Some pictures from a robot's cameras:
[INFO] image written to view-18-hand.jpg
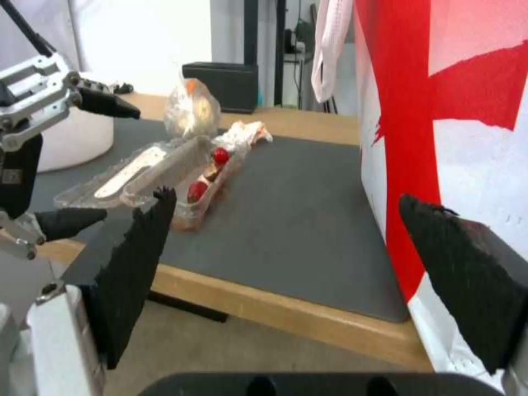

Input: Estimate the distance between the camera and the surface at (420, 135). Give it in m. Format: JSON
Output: {"answer_m": 0.177}
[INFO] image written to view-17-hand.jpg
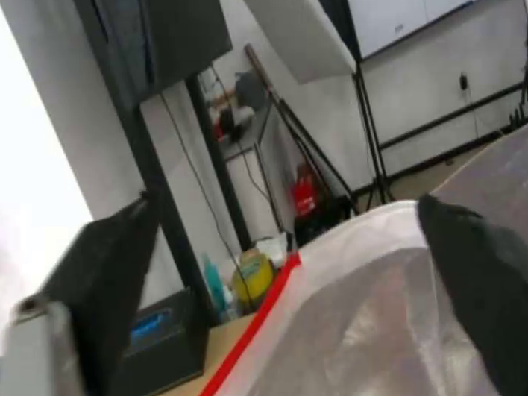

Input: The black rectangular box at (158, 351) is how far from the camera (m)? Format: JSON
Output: {"answer_m": 0.680}
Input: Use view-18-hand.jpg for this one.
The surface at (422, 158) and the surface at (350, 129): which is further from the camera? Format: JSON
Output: {"answer": "surface at (350, 129)"}
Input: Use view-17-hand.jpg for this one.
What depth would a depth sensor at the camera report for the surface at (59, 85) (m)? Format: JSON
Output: {"answer_m": 0.774}
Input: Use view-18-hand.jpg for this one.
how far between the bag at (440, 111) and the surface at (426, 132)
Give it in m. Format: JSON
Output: {"answer_m": 0.014}
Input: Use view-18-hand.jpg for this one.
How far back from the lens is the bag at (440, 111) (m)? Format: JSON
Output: {"answer_m": 0.161}
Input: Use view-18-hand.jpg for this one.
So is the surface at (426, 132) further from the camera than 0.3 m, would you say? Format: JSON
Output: {"answer": false}
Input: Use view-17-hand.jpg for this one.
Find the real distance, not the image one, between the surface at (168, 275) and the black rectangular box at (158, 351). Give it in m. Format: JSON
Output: {"answer_m": 0.325}
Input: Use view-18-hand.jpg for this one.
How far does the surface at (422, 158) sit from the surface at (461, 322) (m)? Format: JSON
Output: {"answer_m": 0.111}
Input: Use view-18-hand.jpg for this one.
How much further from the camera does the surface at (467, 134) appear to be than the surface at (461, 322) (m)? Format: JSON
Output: {"answer_m": 0.063}
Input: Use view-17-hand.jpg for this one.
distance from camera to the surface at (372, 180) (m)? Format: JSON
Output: {"answer_m": 3.070}
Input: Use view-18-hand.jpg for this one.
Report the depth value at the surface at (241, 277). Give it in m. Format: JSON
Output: {"answer_m": 0.266}
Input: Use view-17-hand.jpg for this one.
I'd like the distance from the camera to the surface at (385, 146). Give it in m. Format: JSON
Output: {"answer_m": 2.981}
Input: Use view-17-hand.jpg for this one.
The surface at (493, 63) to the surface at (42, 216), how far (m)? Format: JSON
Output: {"answer_m": 3.074}
